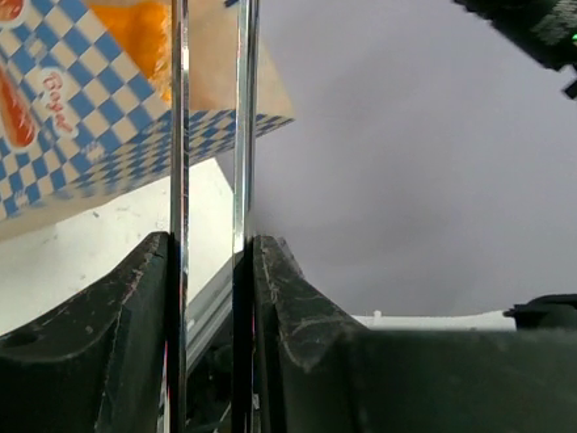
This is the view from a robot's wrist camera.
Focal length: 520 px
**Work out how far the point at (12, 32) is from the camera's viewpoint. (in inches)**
~9.3 in

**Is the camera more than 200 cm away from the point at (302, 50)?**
no

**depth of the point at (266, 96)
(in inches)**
~14.3 in

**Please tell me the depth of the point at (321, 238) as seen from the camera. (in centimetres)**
~84.3 cm

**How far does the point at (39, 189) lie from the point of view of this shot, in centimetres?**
~28.4 cm

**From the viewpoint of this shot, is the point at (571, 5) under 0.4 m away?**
yes

